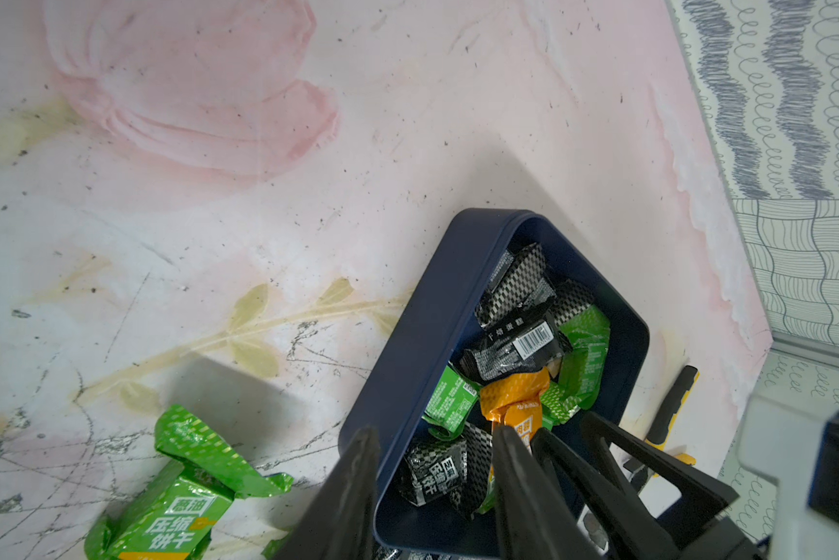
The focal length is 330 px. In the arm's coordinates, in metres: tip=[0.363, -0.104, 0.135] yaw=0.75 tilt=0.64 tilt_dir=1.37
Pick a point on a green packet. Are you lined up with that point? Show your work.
Green packet: pixel (453, 399)
Going straight down, the gripper lands at: (333, 331)
Error right in the image ≈ 0.074 m
Error up in the image ≈ -0.051 m
Image right, in the arm's axes = (cos(yaw), sin(yaw)) = (cos(0.75), sin(0.75)) = (0.732, 0.682)
Image up, in the arm's axes = (-sin(yaw), cos(yaw)) = (-0.682, 0.732)
Move = error right * image right + error up * image up = 0.074 * (0.732, 0.682) + (-0.051) * (-0.682, 0.732) = (0.089, 0.013) m
Target = tip + move = (0.363, -0.104) + (0.089, 0.013) = (0.452, -0.091) m
Distance to move = sqrt(0.089^2 + 0.013^2) = 0.090 m
Lined up (within 0.02 m)? 0.090 >= 0.02, so no
